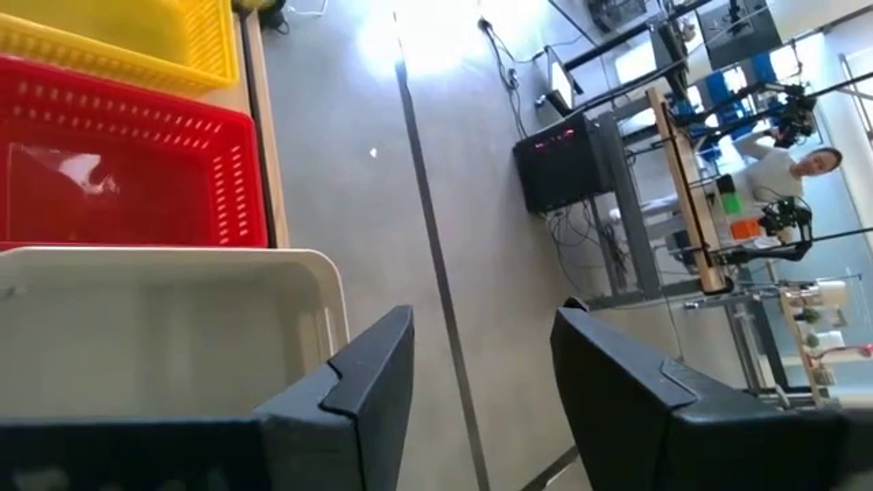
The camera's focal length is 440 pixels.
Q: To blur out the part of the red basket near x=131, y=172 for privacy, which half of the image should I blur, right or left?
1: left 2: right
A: 1
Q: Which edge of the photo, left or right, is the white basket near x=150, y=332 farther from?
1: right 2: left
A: 1
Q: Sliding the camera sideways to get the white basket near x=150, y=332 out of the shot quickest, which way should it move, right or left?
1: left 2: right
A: 2
